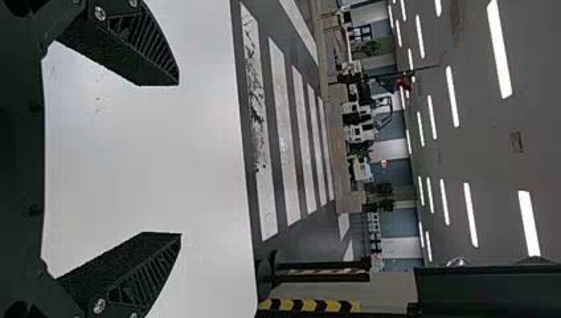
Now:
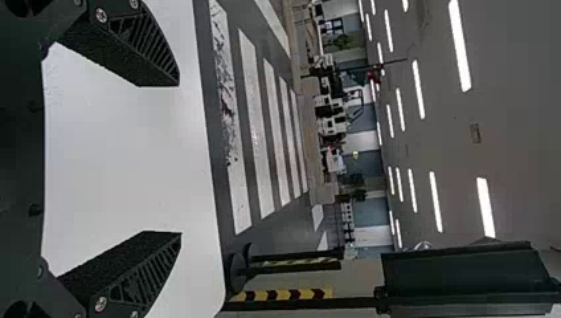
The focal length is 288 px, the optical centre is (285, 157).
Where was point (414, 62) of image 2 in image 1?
[448, 68]
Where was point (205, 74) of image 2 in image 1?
[239, 84]
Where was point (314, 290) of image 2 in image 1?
[341, 302]
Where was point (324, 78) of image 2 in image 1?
[352, 85]
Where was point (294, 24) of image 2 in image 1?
[322, 31]
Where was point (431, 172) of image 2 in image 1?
[466, 184]
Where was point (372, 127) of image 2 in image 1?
[401, 135]
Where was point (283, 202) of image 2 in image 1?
[310, 209]
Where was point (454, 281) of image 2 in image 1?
[497, 302]
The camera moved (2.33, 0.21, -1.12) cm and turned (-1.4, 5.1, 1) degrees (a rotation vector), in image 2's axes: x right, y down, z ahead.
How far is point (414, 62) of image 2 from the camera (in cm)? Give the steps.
Same point in image 1: (448, 68)
Lens distortion: small
Without the rotation = (448, 68) rotated by (1.4, -5.1, -1) degrees = (415, 62)
Shift in x = 415 - 414 = 1 px, too small to triangulate
Estimated depth ≈ 617.5 cm
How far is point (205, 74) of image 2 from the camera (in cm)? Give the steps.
Same point in image 1: (239, 84)
Lens distortion: small
Without the rotation = (239, 84) rotated by (1.4, -5.1, -1) degrees = (210, 76)
Shift in x = 210 - 205 = 5 px, too small to triangulate
Estimated depth ≈ 241.0 cm
